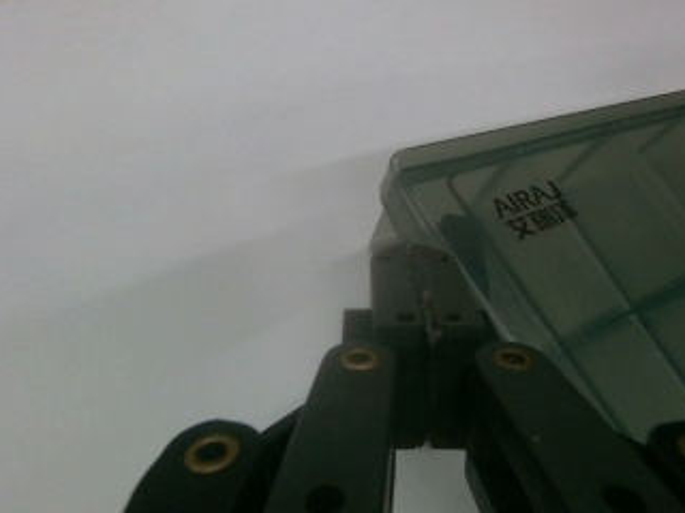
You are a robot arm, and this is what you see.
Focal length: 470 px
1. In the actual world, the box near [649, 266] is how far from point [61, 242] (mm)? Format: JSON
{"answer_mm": 181}
